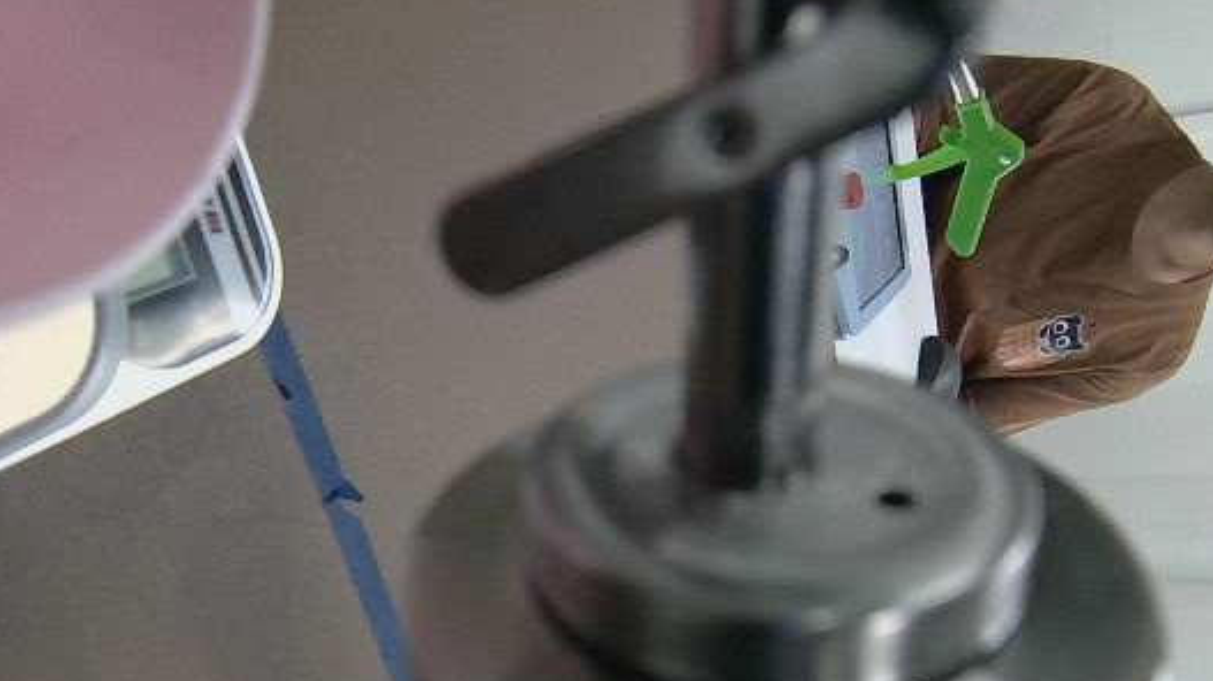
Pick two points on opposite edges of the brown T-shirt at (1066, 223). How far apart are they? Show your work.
Actual size ≈ 46.0 cm
Edges: (1054, 60), (1081, 408)
Apparent size = sqrt((1081 - 1054)^2 + (408 - 60)^2) = 349 px
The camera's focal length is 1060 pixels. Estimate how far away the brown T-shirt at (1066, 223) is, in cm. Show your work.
Distance = focal length * actual size / apparent size = 1060 * 46.0 / 349 = 139.7 cm
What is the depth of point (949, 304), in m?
1.442
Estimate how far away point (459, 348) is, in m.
0.318
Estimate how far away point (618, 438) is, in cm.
14.2
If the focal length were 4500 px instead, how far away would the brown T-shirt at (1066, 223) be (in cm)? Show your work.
Distance = focal length * actual size / apparent size = 4500 * 46.0 / 349 = 593.1 cm
